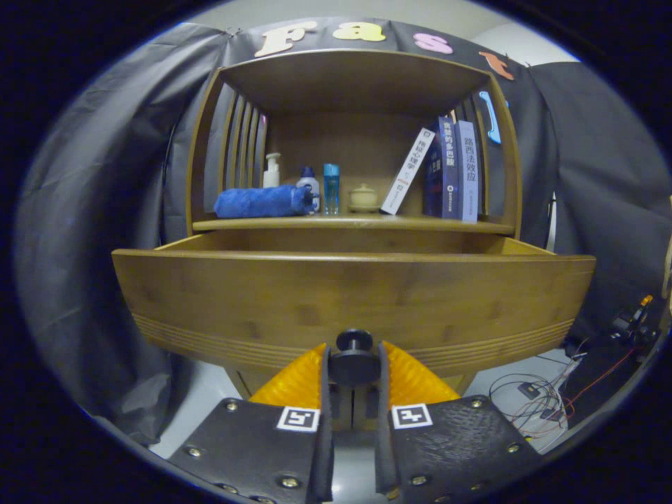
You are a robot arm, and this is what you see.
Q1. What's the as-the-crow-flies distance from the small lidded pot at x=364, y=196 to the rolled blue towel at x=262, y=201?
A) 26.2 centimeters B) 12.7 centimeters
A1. A) 26.2 centimeters

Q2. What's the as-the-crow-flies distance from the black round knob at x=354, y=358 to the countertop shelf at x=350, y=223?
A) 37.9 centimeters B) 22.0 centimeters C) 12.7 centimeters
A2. B) 22.0 centimeters

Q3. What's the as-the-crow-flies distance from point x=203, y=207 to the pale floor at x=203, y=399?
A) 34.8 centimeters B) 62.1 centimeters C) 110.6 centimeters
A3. B) 62.1 centimeters

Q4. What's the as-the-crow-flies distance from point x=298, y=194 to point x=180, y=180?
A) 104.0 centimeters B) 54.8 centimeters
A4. B) 54.8 centimeters

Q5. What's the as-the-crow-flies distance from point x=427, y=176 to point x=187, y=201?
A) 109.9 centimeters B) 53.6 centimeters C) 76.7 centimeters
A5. B) 53.6 centimeters

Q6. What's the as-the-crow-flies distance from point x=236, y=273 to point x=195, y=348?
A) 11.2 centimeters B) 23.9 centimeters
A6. A) 11.2 centimeters

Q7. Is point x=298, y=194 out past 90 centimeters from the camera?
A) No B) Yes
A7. A) No

